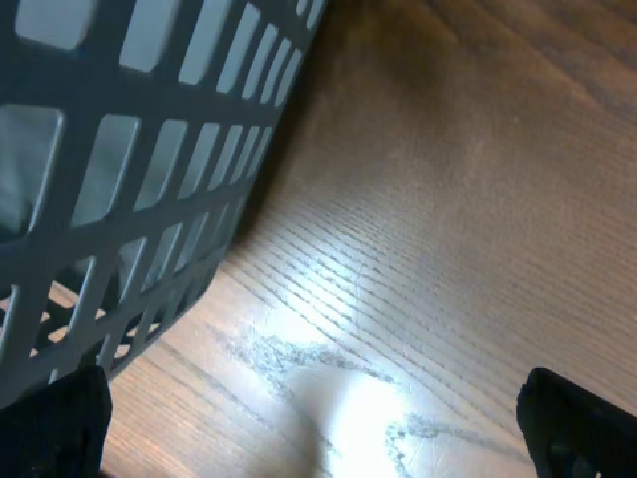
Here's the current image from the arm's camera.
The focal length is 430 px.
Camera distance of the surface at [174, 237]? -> Approx. 14.9 cm
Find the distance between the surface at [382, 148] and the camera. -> Approx. 23.9 cm
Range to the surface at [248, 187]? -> Approx. 21.8 cm
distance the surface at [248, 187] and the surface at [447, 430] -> Approx. 18.6 cm
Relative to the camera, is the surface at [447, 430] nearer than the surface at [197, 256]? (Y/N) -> N
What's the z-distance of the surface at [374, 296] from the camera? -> Approx. 25.6 cm
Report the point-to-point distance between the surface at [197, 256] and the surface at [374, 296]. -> Approx. 11.4 cm
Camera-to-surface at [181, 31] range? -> Approx. 9.8 cm
